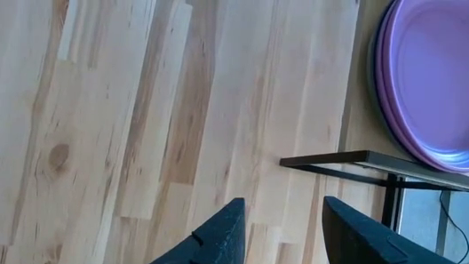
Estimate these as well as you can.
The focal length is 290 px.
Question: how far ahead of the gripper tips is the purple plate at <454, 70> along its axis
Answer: 0.224 m

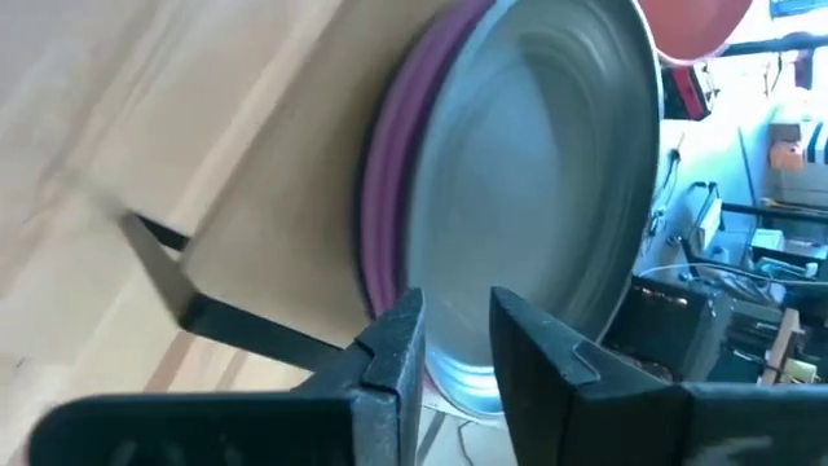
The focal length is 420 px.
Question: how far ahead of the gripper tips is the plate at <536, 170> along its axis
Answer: 0.117 m

